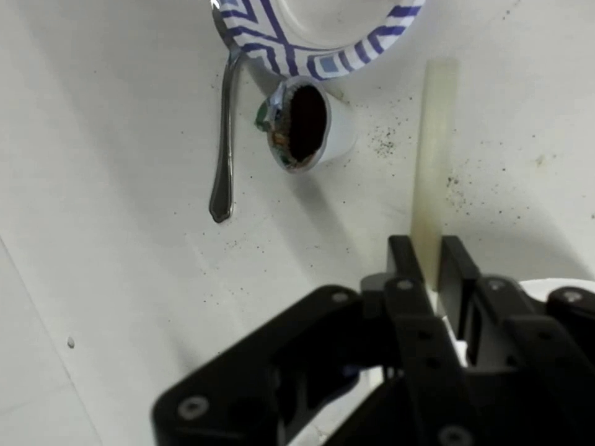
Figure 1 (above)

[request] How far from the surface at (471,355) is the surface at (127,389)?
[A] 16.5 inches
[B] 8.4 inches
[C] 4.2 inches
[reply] A
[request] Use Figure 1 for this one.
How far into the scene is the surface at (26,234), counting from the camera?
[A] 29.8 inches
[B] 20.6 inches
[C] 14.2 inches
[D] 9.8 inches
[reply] B
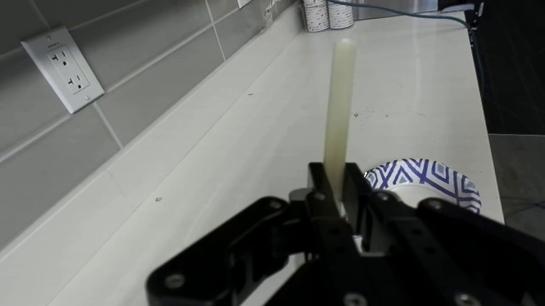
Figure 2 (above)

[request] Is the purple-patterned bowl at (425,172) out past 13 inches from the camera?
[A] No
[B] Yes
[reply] B
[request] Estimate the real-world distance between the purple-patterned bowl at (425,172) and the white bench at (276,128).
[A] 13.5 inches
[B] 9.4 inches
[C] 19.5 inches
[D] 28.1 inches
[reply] A
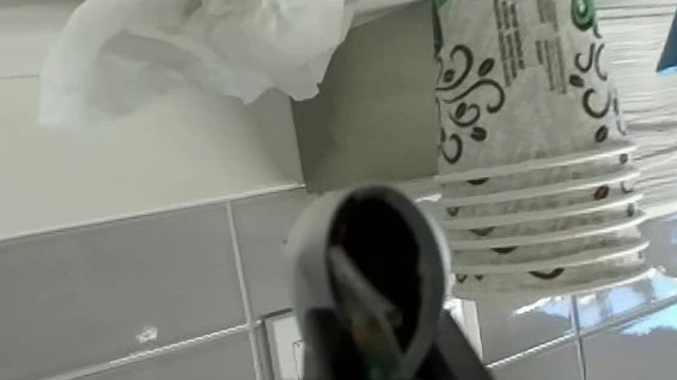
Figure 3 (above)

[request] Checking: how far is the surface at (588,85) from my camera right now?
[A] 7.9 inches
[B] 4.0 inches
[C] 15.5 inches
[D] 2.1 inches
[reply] C
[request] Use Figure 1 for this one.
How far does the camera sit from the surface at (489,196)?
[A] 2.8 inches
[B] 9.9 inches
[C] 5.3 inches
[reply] B
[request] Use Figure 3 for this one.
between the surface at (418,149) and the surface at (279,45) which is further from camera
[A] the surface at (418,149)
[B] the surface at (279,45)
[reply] A
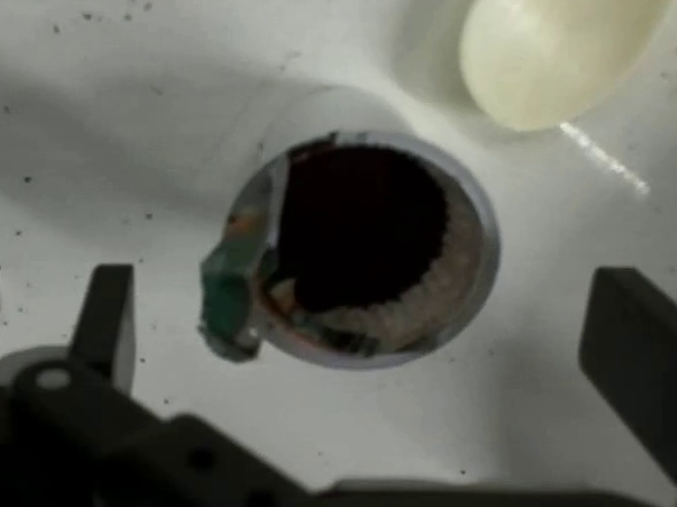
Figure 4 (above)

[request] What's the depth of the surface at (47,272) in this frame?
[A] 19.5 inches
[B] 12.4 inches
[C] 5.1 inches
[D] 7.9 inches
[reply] D
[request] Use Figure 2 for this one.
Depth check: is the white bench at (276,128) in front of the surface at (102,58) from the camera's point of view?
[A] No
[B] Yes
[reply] A
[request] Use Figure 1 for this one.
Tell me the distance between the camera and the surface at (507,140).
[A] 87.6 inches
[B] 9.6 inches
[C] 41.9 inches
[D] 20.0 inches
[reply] B
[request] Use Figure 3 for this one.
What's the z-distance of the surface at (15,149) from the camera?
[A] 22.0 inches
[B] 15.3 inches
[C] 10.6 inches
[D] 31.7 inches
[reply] A
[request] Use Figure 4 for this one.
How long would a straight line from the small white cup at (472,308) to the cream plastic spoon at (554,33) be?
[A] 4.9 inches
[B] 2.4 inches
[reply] B
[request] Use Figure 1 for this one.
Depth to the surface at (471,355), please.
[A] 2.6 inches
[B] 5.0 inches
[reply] B
